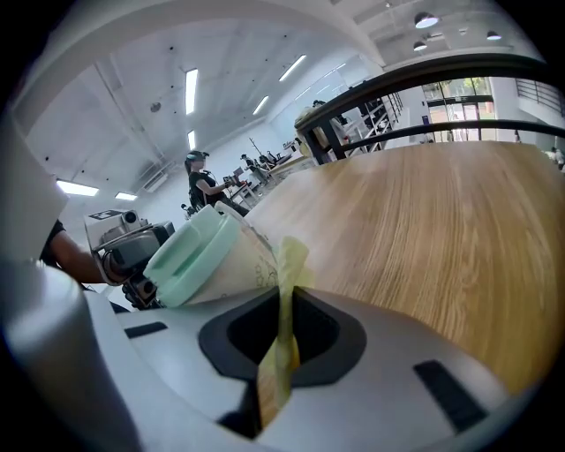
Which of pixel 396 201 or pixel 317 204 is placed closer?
pixel 396 201

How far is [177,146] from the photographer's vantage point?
374.0cm

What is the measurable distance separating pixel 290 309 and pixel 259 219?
0.504 m

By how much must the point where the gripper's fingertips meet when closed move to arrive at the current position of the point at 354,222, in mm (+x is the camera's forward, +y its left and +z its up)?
(150, -146, 51)

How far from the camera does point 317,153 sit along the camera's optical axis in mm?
761

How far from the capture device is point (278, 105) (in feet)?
14.665

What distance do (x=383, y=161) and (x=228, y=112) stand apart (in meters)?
6.513

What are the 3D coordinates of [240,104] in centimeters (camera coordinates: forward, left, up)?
(435.3, 194.9, 489.1)

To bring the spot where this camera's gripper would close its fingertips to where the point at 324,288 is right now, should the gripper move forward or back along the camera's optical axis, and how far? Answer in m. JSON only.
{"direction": "forward", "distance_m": 0.088}

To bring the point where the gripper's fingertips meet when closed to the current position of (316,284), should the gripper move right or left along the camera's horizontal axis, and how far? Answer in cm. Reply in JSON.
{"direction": "right", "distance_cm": 5.6}

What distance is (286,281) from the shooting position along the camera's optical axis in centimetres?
10.0

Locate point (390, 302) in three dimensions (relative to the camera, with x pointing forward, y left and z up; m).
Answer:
(0.125, -0.129, -0.102)

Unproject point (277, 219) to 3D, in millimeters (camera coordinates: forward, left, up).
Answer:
(473, 33, 6)

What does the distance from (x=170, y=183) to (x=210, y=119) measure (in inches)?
112.32

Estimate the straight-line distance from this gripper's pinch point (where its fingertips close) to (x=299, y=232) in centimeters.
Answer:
23.9

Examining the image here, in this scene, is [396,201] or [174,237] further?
[396,201]

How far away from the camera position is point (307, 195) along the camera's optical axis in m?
0.477

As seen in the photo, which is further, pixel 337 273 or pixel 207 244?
pixel 337 273

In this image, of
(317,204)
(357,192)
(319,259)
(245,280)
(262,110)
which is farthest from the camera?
(262,110)

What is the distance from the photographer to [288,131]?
17.046 ft

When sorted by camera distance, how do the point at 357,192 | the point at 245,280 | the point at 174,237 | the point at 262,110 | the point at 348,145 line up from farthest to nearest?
the point at 262,110 → the point at 348,145 → the point at 357,192 → the point at 245,280 → the point at 174,237

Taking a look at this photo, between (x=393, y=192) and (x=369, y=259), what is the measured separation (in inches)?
6.75

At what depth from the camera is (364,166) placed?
0.401m

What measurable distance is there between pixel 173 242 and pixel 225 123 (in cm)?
667.5

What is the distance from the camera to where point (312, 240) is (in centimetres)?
29.2

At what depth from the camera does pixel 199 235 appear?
72 mm

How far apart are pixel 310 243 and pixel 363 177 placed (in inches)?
10.35
